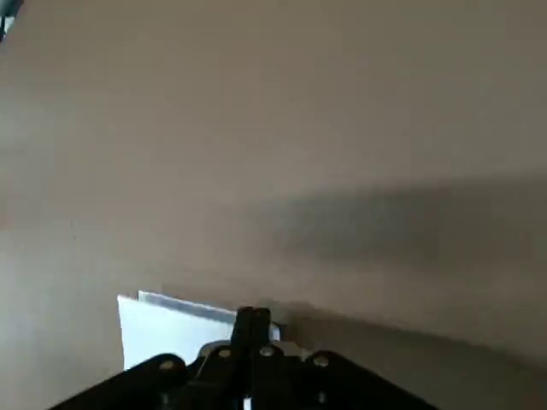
Out of point [454, 328] and point [88, 268], which is closer in? Reply in plain English.
Between point [454, 328] and point [88, 268], the one that comes first in depth is point [454, 328].
I'd like to know which is nearer the camera: point [532, 119] or point [136, 253]. Reply in plain English.
Of point [532, 119] and point [136, 253], nearest the camera position is point [532, 119].
Less than 0.2 meters between the lens and point [457, 154]? (Y/N)
Y
whats closer to the camera point [337, 313] or point [491, 173]
Reply in plain English.
Checking point [337, 313] against point [491, 173], the one with less depth is point [491, 173].
